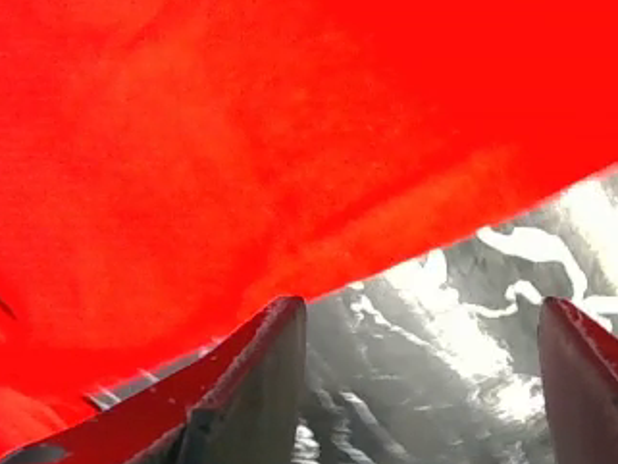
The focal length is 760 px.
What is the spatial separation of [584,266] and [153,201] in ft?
0.612

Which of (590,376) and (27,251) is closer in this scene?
(590,376)

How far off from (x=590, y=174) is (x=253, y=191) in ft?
0.448

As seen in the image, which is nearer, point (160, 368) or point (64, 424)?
point (160, 368)

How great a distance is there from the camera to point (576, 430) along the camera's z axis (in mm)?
113

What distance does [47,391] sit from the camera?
450mm

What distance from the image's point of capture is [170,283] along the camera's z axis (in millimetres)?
364

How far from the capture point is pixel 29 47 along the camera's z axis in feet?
1.091

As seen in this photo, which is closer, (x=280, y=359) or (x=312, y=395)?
(x=280, y=359)

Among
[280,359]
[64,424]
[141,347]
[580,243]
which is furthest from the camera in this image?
[64,424]

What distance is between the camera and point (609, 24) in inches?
8.48

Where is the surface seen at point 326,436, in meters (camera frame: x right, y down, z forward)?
(0.009, 0.098, 0.368)

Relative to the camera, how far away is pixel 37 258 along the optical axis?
1.317 ft

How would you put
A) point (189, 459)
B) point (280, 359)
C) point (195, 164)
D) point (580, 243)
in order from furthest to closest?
point (195, 164)
point (580, 243)
point (280, 359)
point (189, 459)

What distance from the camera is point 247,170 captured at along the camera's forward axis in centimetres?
31.0

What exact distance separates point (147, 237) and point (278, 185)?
0.081 meters

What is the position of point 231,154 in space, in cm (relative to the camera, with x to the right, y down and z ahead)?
(-3.0, -3.1, 31.0)

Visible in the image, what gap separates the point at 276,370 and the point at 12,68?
0.870ft

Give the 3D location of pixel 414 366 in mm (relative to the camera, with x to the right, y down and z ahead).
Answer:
(46, 58, 321)

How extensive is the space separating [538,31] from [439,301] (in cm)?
11.6

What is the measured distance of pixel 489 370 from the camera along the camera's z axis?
0.302 metres

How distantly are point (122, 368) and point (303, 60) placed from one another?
0.213 metres

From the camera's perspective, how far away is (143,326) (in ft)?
1.274
